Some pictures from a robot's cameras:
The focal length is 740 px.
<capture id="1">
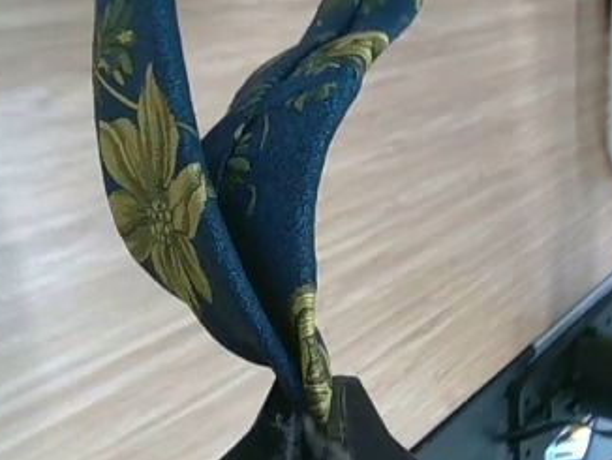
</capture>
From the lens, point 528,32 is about 44.1 cm away.
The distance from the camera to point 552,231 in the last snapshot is 51.4 cm.
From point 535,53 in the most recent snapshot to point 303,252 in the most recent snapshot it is 38.0 cm.
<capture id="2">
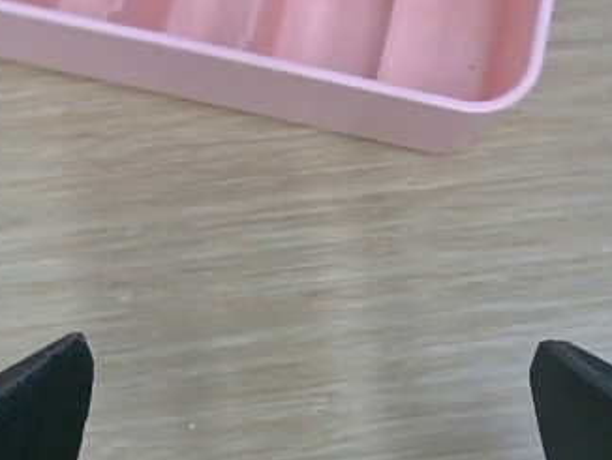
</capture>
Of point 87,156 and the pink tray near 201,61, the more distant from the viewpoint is point 87,156.
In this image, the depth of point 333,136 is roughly 38.6 cm.
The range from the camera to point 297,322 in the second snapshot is 36.3 cm.
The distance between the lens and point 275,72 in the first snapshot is 13.7 cm.
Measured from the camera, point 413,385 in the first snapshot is 39.9 cm away.
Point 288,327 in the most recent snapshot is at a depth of 36.2 cm.
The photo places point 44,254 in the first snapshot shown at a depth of 22.3 cm.
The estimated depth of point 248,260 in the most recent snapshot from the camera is 37.1 cm.
